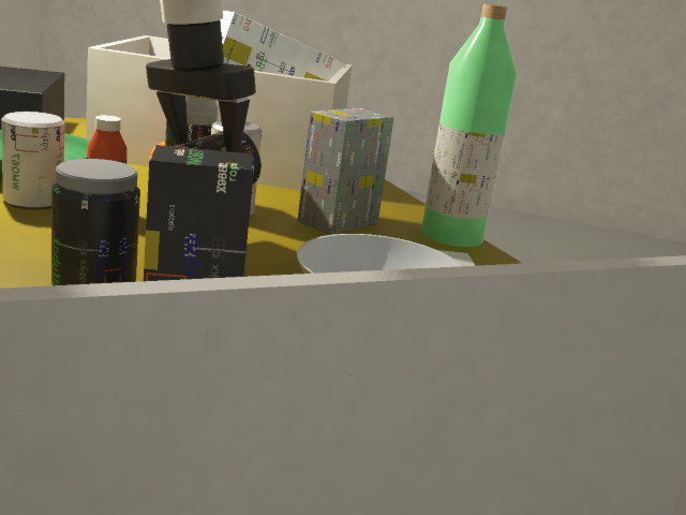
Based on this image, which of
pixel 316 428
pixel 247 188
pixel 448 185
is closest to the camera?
pixel 316 428

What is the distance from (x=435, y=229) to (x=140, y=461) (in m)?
0.62

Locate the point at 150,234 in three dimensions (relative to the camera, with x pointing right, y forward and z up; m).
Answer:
(-0.171, 0.709, 0.020)

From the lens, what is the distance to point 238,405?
57.6cm

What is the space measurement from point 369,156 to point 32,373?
64.7cm

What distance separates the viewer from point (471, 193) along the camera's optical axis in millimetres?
1063

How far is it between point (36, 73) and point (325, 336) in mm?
991

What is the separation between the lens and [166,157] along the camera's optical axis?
2.307ft

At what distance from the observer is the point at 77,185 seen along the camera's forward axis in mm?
735

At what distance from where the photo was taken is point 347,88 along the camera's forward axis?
141.7cm

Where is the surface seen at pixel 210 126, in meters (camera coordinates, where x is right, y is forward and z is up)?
(-0.177, 1.070, 0.176)

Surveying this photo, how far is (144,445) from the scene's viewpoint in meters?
0.56

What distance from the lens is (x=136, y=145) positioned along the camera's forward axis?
4.098 feet

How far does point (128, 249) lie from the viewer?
0.78m

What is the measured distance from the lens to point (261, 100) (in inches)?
47.43

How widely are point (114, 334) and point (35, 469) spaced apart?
0.350ft

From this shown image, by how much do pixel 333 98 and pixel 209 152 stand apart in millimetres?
496

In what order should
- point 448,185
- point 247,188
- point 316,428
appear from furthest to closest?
point 448,185 → point 247,188 → point 316,428

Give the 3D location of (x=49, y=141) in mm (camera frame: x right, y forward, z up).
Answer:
(-361, 980, 143)

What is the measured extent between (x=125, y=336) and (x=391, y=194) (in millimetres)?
819

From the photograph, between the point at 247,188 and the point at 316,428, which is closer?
the point at 316,428
